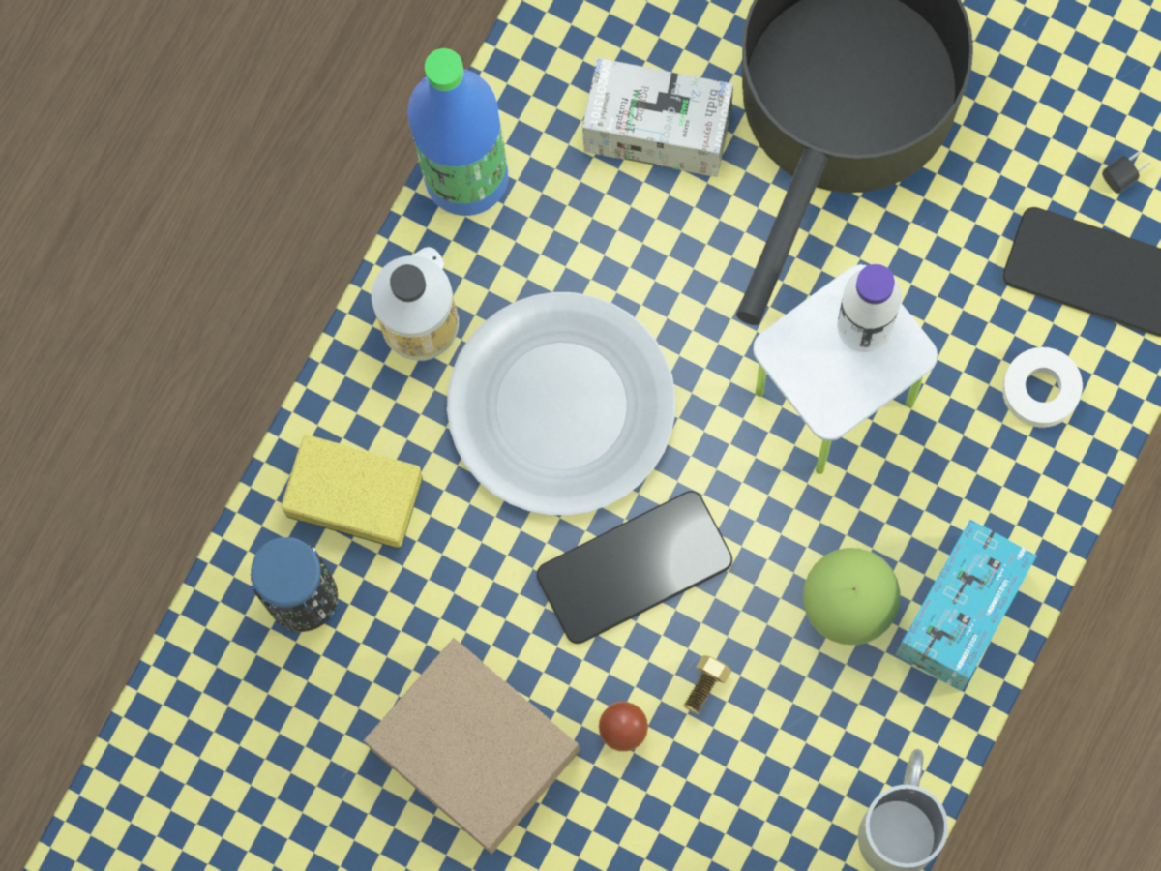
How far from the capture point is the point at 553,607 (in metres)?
2.775

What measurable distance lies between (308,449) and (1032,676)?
0.991 meters

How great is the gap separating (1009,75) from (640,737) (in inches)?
27.08

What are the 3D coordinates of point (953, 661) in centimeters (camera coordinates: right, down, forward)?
(31.4, 19.0, 268.6)

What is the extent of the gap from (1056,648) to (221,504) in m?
0.916

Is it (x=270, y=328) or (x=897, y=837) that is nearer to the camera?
(x=897, y=837)

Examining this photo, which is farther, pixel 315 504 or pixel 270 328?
pixel 270 328

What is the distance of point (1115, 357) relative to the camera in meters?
2.817

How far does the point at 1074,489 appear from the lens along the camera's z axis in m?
2.793

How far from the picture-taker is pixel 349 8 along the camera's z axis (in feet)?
11.789

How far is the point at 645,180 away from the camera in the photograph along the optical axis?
2862 millimetres

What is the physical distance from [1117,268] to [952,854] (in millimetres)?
811

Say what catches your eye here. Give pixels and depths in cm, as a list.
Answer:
- mug [904,825]: 273.1 cm
- plug [1122,173]: 282.6 cm

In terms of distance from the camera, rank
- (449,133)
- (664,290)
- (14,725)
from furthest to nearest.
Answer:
(14,725), (664,290), (449,133)

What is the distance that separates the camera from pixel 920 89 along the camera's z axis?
9.415 feet

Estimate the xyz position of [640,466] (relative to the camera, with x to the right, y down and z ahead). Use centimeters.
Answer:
(5.3, 2.7, 279.3)

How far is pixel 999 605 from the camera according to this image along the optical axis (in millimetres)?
2695

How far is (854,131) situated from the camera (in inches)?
112.71
